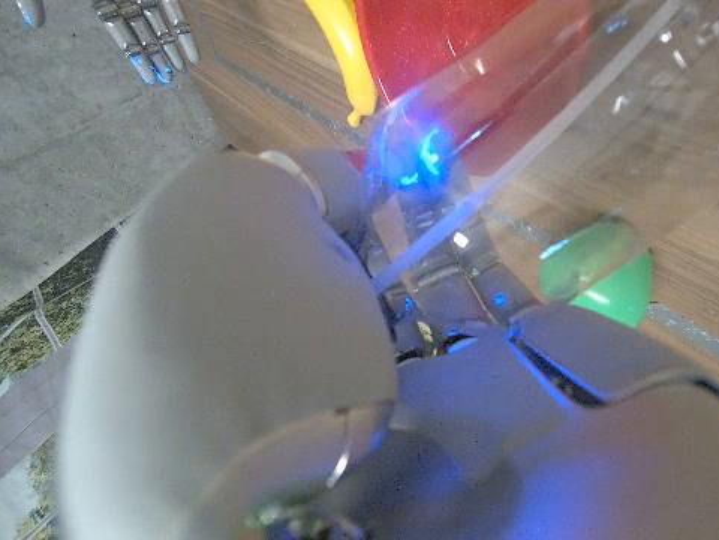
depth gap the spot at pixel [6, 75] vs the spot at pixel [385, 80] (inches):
15.9
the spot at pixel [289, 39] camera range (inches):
17.1
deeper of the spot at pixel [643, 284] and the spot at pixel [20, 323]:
spot at pixel [20, 323]
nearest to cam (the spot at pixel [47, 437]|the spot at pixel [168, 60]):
spot at pixel [168, 60]
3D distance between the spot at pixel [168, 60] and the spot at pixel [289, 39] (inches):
5.6
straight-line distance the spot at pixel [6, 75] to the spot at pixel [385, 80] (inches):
30.1
